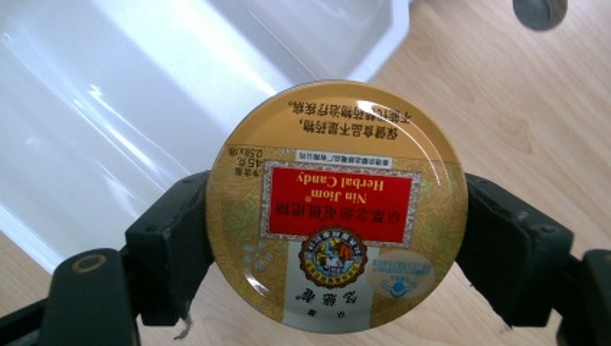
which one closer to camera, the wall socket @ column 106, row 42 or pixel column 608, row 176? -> There isn't a wall socket in this view.
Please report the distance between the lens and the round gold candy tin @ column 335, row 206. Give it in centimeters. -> Approximately 8.0 centimetres.
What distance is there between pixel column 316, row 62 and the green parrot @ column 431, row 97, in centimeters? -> I don't see any green parrot in this image.
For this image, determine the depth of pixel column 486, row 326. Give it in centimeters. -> Estimated at 26.0 centimetres.
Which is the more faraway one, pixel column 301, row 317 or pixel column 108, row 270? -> Pixel column 301, row 317, it's more distant.
